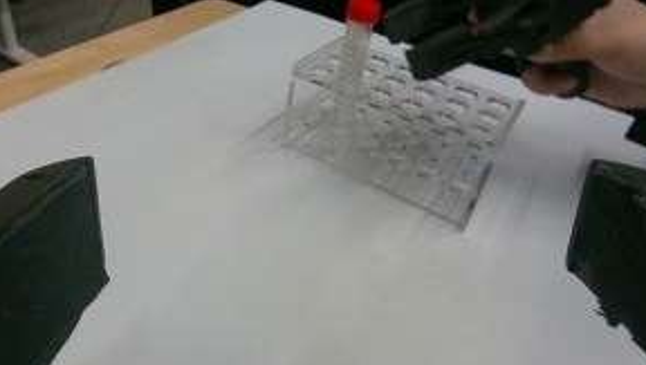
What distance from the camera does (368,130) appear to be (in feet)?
1.158

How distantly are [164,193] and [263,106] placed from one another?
144 mm

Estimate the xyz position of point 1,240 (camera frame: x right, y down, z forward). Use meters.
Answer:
(-0.043, 0.008, 0.062)

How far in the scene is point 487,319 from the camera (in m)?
0.295

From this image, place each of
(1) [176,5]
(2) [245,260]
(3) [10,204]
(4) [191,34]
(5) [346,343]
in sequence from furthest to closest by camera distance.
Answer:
(1) [176,5] > (4) [191,34] > (2) [245,260] > (5) [346,343] > (3) [10,204]

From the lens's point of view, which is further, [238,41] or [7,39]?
[7,39]

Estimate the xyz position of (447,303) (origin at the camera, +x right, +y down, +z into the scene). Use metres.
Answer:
(0.073, 0.072, 0.298)

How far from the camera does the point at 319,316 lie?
0.906 feet

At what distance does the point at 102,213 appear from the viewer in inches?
12.19

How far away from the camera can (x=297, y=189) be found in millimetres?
358

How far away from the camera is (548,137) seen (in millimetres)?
470

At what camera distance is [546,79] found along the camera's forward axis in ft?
1.089

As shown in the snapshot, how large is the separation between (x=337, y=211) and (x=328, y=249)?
3.8 cm

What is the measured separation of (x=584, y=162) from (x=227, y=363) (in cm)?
35.9

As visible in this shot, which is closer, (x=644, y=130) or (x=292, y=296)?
(x=292, y=296)

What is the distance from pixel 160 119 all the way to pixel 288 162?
11.7 cm

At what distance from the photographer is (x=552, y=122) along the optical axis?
1.625 ft

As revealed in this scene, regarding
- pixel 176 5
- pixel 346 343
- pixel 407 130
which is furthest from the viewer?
pixel 176 5

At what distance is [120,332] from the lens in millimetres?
249

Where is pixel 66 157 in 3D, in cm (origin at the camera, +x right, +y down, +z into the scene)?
(-19.0, -1.8, 34.6)

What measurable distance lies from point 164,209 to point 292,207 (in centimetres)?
8.7

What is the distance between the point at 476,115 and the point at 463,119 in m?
0.014

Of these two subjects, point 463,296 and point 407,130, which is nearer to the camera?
point 463,296
